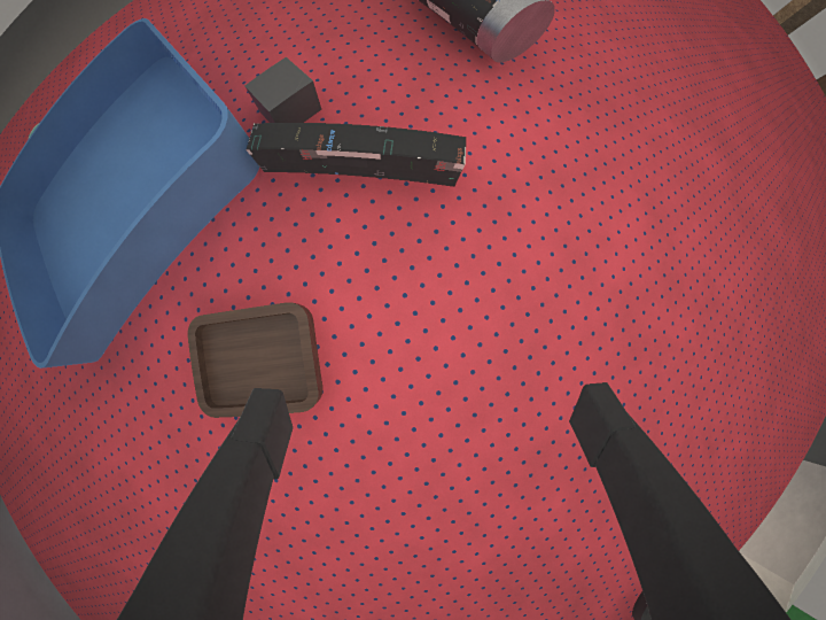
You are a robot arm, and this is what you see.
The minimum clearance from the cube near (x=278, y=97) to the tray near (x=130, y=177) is 2 cm.
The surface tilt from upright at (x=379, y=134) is 90 degrees.
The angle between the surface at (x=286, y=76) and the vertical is 90 degrees.
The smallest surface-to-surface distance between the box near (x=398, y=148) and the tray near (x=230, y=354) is 8 cm.
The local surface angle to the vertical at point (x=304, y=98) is 0 degrees.
